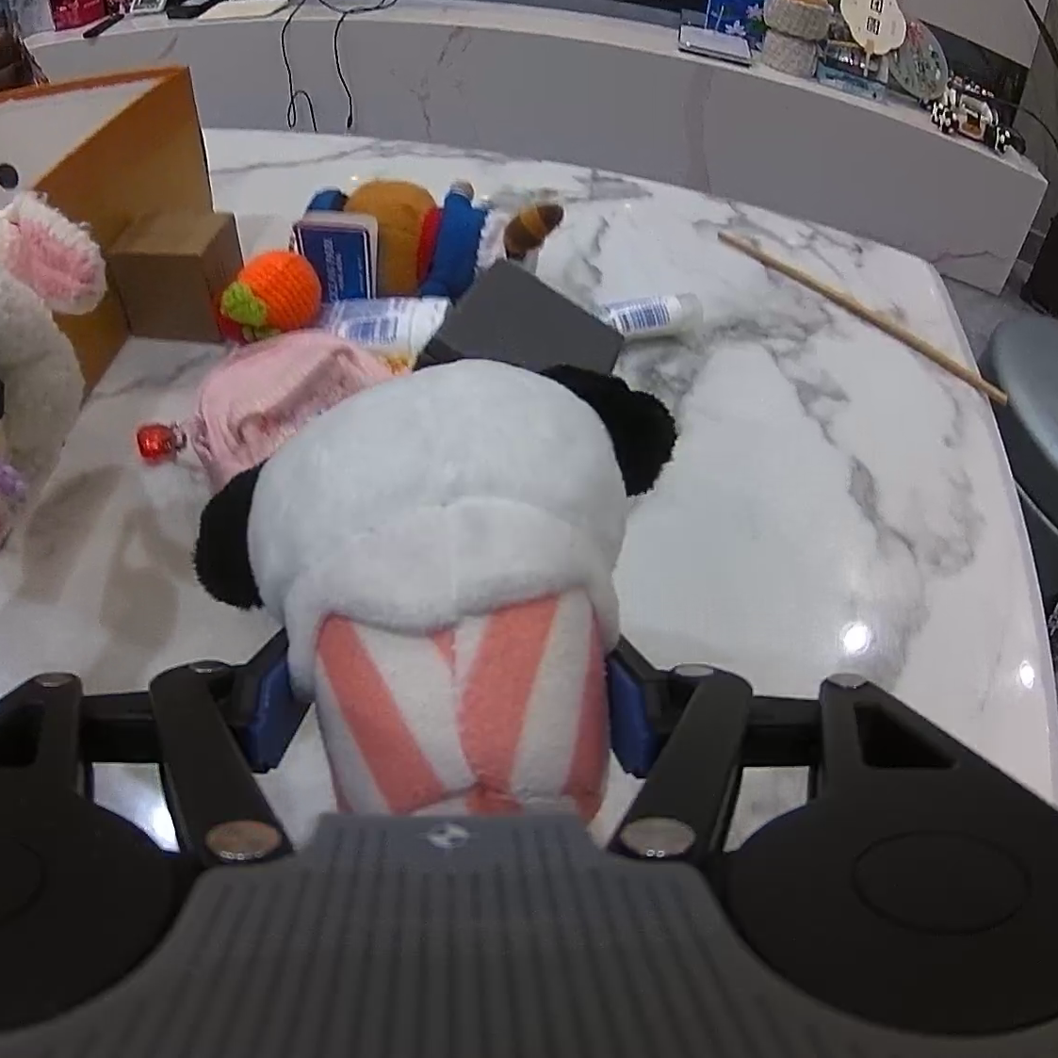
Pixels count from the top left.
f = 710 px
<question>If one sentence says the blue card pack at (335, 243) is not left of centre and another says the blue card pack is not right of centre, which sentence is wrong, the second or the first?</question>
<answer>the first</answer>
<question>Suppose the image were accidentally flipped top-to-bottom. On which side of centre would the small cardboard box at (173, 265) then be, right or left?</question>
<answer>left</answer>
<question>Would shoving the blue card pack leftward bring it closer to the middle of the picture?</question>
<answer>no</answer>
